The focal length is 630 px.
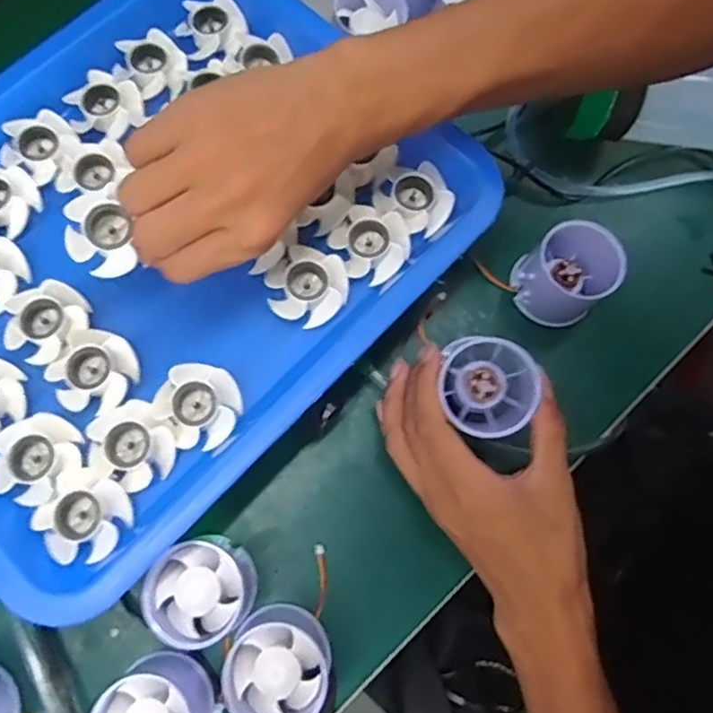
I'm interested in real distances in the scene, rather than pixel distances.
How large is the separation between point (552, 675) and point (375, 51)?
32.8cm

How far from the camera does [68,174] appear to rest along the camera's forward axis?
1.118 ft

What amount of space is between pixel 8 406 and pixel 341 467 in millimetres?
195

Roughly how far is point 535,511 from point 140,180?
0.25 metres

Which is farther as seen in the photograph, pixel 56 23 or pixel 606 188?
pixel 56 23

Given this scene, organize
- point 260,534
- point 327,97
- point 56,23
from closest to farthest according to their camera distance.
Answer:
point 327,97 < point 260,534 < point 56,23

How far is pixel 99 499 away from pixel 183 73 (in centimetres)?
25.1

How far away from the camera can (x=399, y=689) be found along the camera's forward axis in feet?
1.68

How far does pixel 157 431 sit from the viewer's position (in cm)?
31.4

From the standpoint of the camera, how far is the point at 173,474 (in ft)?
1.05

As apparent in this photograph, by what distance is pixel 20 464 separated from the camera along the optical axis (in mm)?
308

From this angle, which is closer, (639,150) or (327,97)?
(327,97)

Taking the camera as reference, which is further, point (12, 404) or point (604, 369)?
point (604, 369)

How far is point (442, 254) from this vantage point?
350mm

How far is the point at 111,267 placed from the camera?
0.30 m

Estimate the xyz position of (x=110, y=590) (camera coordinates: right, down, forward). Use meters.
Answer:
(-0.116, 0.109, 0.292)

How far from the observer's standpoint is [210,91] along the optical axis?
0.25 metres

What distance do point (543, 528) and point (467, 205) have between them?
178mm

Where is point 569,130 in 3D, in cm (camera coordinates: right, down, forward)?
(15.0, -16.1, 44.8)

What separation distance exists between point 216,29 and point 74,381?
0.24 meters

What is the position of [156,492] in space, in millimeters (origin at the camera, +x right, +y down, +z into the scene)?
(-103, 69, 318)

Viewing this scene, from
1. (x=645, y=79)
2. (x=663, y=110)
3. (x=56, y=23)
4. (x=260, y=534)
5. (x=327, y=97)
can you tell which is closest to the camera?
(x=327, y=97)

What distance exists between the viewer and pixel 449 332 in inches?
16.63
